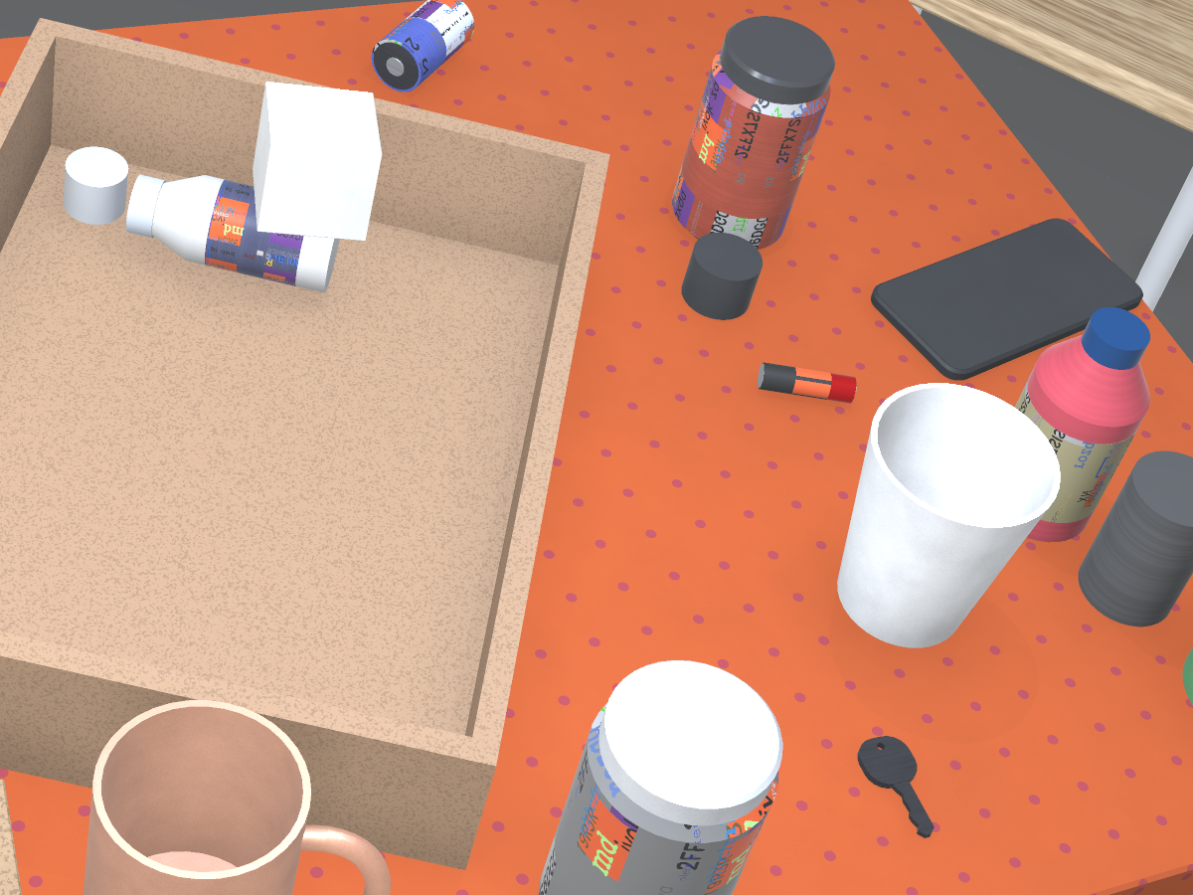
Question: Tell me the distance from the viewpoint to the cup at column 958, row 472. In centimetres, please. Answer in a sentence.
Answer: By my estimate, the cup at column 958, row 472 is 112.4 cm from the camera.

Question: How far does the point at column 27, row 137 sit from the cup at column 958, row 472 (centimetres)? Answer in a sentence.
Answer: The distance separating the cup at column 958, row 472 and the point at column 27, row 137 is roughly 49.3 cm.

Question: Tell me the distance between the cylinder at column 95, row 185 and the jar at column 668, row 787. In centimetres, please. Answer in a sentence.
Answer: As the crow flies, the cylinder at column 95, row 185 to the jar at column 668, row 787 is 49.4 cm.

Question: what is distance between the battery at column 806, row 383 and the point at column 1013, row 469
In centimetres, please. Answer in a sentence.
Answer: From the battery at column 806, row 383 to the point at column 1013, row 469 it is 14.9 cm.

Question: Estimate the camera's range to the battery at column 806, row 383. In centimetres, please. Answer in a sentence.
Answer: From where the picture was taken, the battery at column 806, row 383 is about 121.5 cm away.

